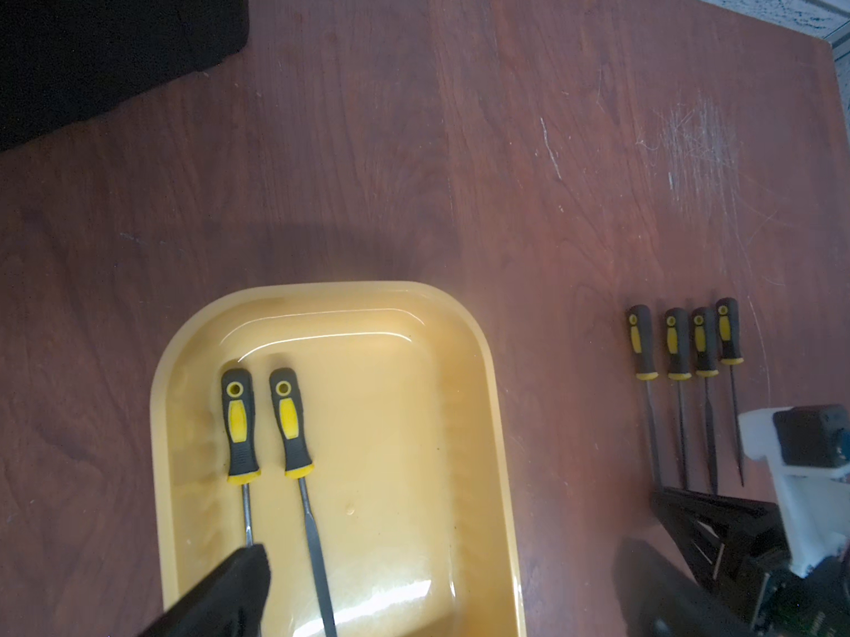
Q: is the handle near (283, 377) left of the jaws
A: yes
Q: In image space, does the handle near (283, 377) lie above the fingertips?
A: Yes.
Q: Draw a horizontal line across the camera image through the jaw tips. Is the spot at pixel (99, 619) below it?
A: Yes.
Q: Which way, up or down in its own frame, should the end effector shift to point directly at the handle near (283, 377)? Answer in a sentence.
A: In the gripper's own frame, the vertical direction toward the handle near (283, 377) is down.
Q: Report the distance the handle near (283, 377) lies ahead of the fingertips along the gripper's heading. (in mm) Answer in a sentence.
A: The handle near (283, 377) lies ahead of the gripper tips, along the gripper axis, by 132 mm.
